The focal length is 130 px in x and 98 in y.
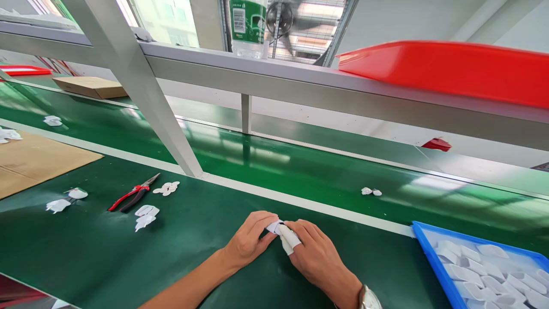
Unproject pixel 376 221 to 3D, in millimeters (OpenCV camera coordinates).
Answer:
(326, 281, 432)

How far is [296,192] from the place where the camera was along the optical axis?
0.516 meters

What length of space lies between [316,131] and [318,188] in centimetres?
73.7

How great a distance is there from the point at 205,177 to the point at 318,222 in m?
0.435

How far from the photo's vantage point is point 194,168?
47.3cm

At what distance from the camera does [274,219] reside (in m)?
0.300

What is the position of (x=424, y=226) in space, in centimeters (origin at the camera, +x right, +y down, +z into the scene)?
(46.7, 29.6, 42.0)

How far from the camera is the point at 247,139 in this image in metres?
0.836

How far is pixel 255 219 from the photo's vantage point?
0.289 m

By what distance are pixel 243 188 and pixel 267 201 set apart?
101 mm

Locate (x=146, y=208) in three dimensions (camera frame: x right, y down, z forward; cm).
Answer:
(-35.1, 19.2, 36.7)

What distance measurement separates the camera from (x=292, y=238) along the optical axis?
0.834 feet

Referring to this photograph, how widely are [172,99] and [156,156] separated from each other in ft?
2.876

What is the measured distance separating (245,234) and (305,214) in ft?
0.740

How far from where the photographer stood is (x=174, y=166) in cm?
50.3

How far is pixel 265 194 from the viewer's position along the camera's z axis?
1.498 ft

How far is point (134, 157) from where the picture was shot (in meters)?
0.497

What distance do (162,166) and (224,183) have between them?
0.821 ft
